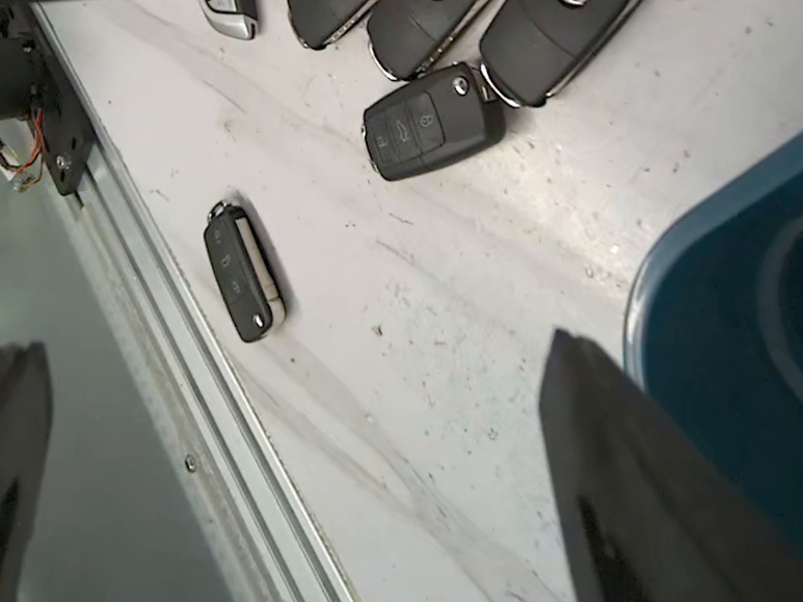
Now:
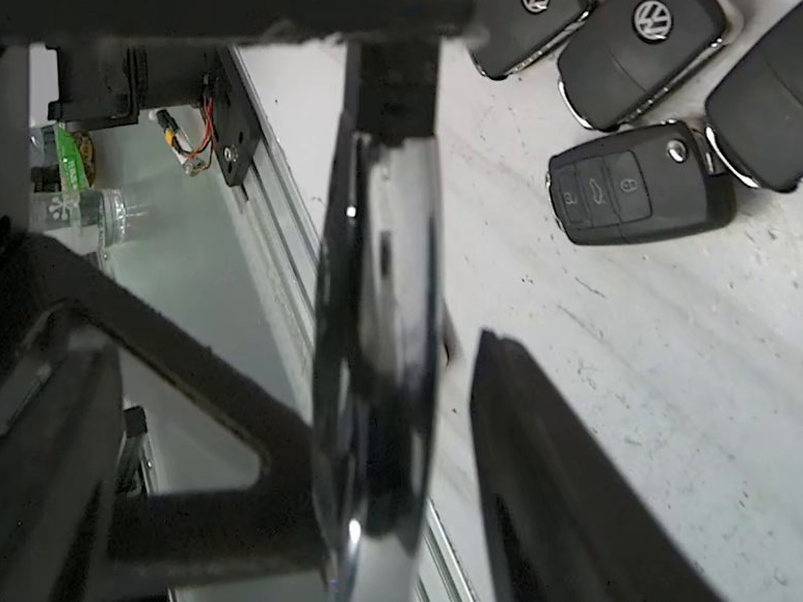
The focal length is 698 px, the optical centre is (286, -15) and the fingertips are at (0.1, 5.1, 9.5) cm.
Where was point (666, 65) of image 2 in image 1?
[449, 17]
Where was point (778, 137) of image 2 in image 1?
[530, 62]
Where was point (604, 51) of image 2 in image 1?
[402, 12]
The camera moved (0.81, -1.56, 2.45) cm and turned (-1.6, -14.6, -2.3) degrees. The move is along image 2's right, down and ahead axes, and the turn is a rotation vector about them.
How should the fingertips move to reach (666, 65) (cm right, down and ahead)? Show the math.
Match in image 1: (449, 17)
Lens distortion: small
Corrected for the turn = (449, 17) rotated by (1.6, 14.6, 2.3) degrees = (652, 11)
Shift in y = 11 − 65 = -54 px
Pixels from centre = 11 − (-15) = 26 px
Depth = (focal length × move down − pixels from centre × move ahead) ÷ shift = (698 × (-1.56) − 26 × 2.45) ÷ (-54) = (-1088.88 − 63.7) ÷ (-54) = -1152.58 ÷ (-54) = 21.3 cm
Right of the camera = (x − centre x) × depth ÷ focal length = (666 − 286) × 21.3 ÷ 698 = 11.6 cm
Down from the camera = (y − centre y) × depth ÷ focal length = (65 − (-15)) × 21.3 ÷ 698 = 2.4 cm
From the fingertips = (right, down, depth) − fingertips = (11.6, 2.4, 21.3) − (0.1, 5.1, 9.5) = (11.5, -2.7, 11.8) cm
Would the fingertips close on that exact spot? no
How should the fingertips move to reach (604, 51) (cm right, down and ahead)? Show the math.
Match in image 1: (402, 12)
Lens distortion: small
Corrected for the turn = (402, 12) rotated by (1.6, 14.6, 2.3) degrees = (596, 3)
Shift in y = 3 − 51 = -48 px
Pixels from centre = 3 − (-15) = 18 px
Depth = (focal length × move down − pixels from centre × move ahead) ÷ shift = (698 × (-1.56) − 18 × 2.45) ÷ (-48) = (-1088.88 − 44.1) ÷ (-48) = -1132.98 ÷ (-48) = 23.6 cm
Right of the camera = (x − centre x) × depth ÷ focal length = (604 − 286) × 23.6 ÷ 698 = 10.8 cm
Down from the camera = (y − centre y) × depth ÷ focal length = (51 − (-15)) × 23.6 ÷ 698 = 2.2 cm
From the fingertips = (right, down, depth) − fingertips = (10.8, 2.2, 23.6) − (0.1, 5.1, 9.5) = (10.7, -2.9, 14.1) cm
Would the fingertips close on that exact spot? no
